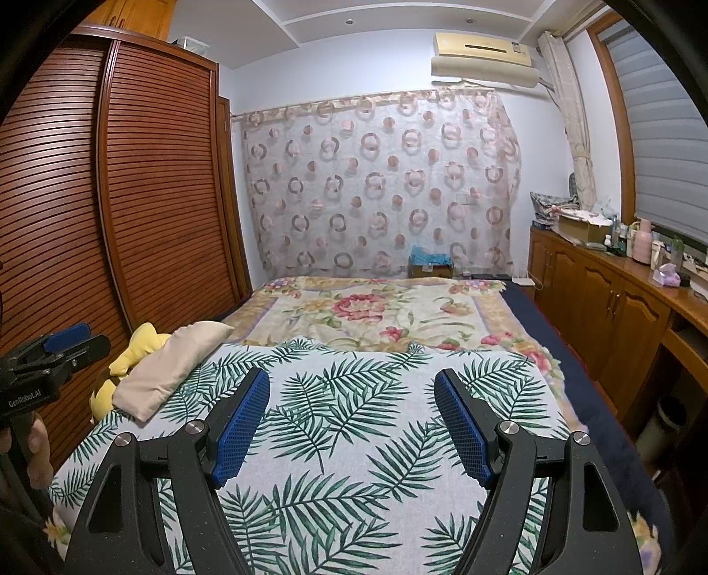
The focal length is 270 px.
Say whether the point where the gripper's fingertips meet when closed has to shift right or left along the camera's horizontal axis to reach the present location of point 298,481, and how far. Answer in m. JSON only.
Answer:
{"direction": "left", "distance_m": 0.074}

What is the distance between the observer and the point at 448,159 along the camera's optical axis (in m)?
1.797

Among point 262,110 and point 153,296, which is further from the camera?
point 262,110

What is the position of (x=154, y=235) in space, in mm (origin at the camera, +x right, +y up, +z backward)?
(-713, 235, -781)

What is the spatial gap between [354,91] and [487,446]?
2290 millimetres

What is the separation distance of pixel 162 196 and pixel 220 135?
20.89 inches

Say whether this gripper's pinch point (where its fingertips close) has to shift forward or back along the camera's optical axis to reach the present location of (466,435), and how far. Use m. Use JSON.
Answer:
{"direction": "back", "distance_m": 0.040}

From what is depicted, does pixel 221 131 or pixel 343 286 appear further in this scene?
pixel 343 286

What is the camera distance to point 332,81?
5.371 feet

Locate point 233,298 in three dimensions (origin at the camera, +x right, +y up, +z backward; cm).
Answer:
(-61.5, 1.3, -133.0)

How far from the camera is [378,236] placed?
2.149m

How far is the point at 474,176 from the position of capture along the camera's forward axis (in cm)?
181.0

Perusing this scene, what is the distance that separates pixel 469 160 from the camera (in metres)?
1.766

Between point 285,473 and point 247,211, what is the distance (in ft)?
7.460

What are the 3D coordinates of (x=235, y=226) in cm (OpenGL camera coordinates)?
(-62.0, 39.5, -133.0)

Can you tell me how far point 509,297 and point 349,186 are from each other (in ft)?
4.644

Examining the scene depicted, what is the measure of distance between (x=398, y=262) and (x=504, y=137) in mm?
1391

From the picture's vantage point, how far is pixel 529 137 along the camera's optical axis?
157.5 centimetres

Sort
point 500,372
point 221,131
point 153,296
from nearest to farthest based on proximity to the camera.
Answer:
point 500,372
point 153,296
point 221,131

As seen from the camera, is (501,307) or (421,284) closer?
(501,307)

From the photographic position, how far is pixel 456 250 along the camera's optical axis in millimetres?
2081

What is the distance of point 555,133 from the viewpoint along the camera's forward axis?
1.491 meters

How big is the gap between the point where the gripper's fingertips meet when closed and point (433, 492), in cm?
27.8

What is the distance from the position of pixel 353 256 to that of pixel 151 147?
1.742 metres

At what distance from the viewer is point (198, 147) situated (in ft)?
3.117

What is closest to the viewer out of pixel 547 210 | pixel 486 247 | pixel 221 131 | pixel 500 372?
pixel 500 372

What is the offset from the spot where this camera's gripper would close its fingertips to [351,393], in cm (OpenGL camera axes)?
(-0.3, -12.6, -34.0)
